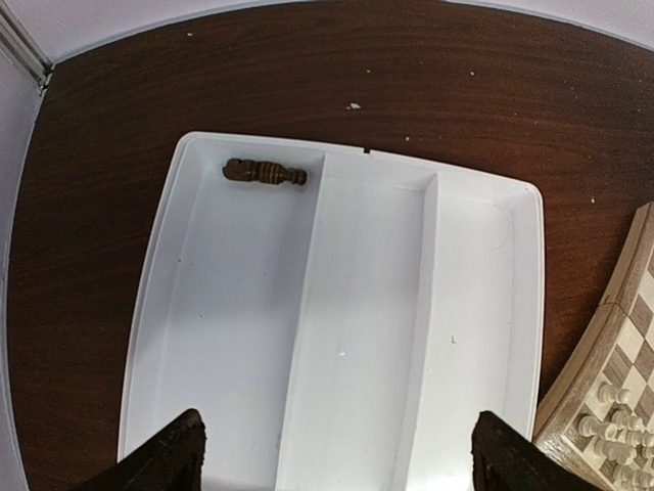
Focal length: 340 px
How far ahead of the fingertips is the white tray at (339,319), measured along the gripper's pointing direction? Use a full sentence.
For the fingertips to be even with the white tray, the arm must advance 13.4 cm.

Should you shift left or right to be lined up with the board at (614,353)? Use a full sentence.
To grasp the board, the jaws have to slide right.

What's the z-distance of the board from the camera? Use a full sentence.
The board sits 21.3 cm from the camera.

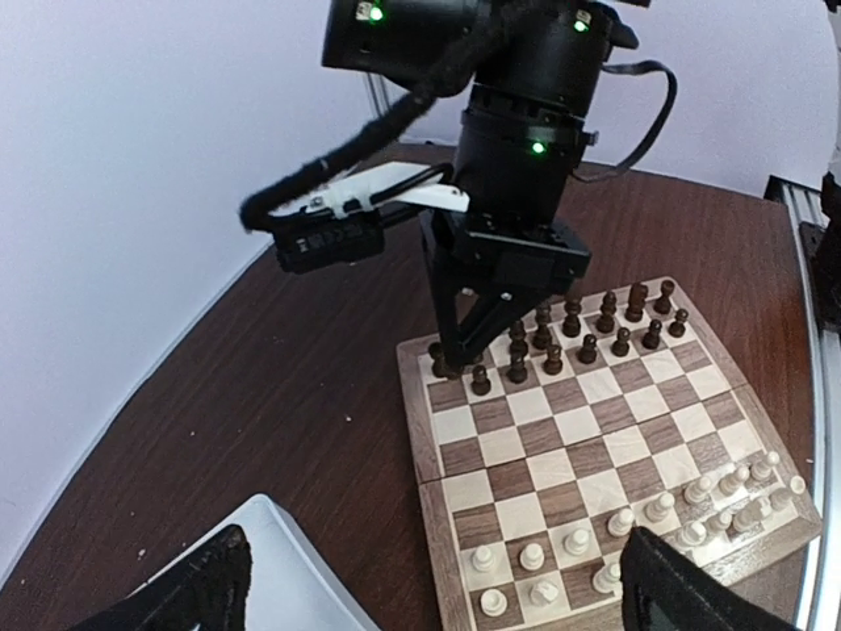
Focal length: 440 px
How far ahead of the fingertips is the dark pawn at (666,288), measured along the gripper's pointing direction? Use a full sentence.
For the fingertips to be even with the dark pawn at (666,288), the arm must advance 28.4 cm.

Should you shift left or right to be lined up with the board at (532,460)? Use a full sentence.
To grasp the board, the jaws have to slide right.

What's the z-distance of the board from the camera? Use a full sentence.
The board sits 31.1 cm from the camera.

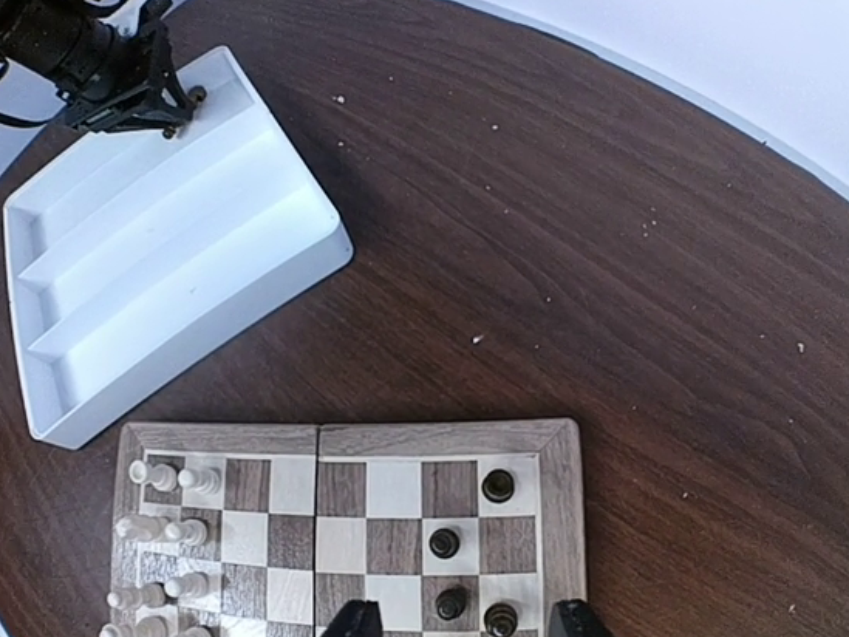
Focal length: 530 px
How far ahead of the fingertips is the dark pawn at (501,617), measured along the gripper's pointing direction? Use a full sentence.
For the fingertips to be even with the dark pawn at (501,617), the arm must advance 10.1 cm.

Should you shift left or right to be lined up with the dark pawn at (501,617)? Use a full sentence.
To grasp the dark pawn at (501,617), the jaws have to slide right.

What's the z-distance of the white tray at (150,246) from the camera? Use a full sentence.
The white tray at (150,246) sits 36.9 cm from the camera.

